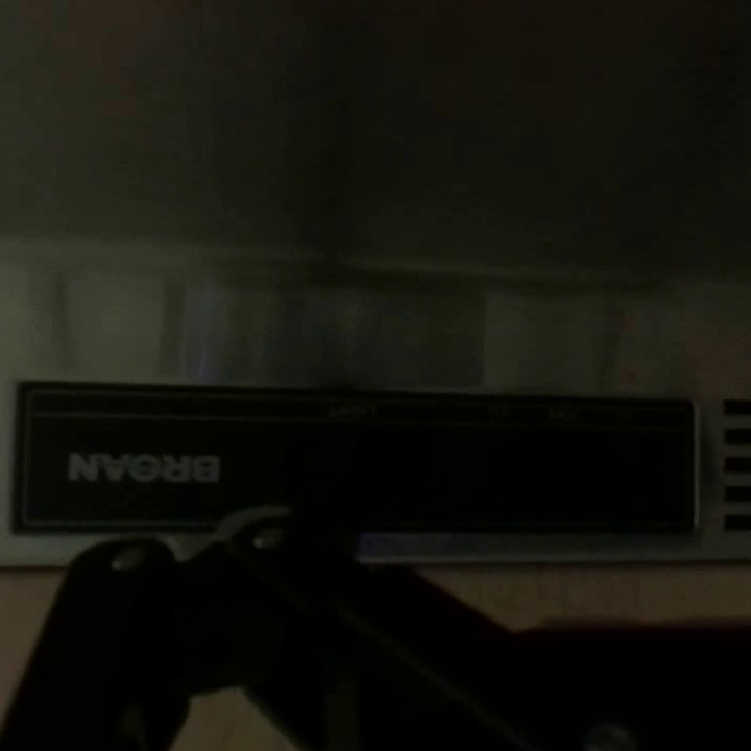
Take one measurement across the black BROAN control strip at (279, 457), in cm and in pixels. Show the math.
True size ~ 14.5 cm
Edges: (16, 457), (696, 457)
Size in pixels = 696 - 16 = 680 px
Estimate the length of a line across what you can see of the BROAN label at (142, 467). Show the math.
True size ~ 3.0 cm
Edges: (67, 467), (220, 469)
Size in pixels = sqrt((220 - 67)**2 + (469 - 467)**2) = 153 px
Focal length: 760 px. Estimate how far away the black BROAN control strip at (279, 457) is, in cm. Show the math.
Distance = focal length * true size / size in pixels = 760 * 14.5 / 680 = 16.2 cm
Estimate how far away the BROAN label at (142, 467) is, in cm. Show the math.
Distance = focal length * true size / size in pixels = 760 * 3.0 / 153 = 14.9 cm
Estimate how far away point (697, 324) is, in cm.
17.5
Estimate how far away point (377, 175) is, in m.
0.139
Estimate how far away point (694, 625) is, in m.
0.177
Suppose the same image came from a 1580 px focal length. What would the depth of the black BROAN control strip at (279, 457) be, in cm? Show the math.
Distance = focal length * true size / size in pixels = 1580 * 14.5 / 680 = 33.7 cm
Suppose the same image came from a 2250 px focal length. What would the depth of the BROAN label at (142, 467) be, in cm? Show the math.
Distance = focal length * true size / size in pixels = 2250 * 3.0 / 153 = 44.1 cm
